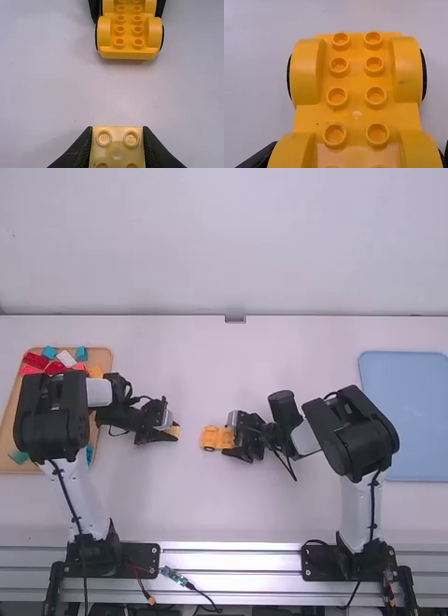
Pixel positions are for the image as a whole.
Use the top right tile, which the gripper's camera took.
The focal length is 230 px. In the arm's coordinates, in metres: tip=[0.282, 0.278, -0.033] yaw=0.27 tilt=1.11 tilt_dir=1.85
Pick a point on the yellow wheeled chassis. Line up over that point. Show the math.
Yellow wheeled chassis: pixel (358, 102)
Spot straight below the gripper: (364, 153)
Offset right in the picture ≈ -0.002 m
Offset up in the picture ≈ 0.017 m
Picture right, in the arm's axes = (cos(yaw), sin(yaw)) = (cos(0.27), sin(0.27)) = (0.964, 0.267)
Picture up, in the arm's axes = (-sin(yaw), cos(yaw)) = (-0.267, 0.964)
Move = offset right * picture right + offset up * picture up = -0.002 * (0.964, 0.267) + 0.017 * (-0.267, 0.964) = (-0.006, 0.016) m
Target = tip + move = (0.282, 0.278) + (-0.006, 0.016) = (0.276, 0.294) m
Distance to move = sqrt((-0.006)^2 + 0.016^2) = 0.017 m
Lined up to begin with (within 0.02 m)? 0.017 < 0.02, so yes
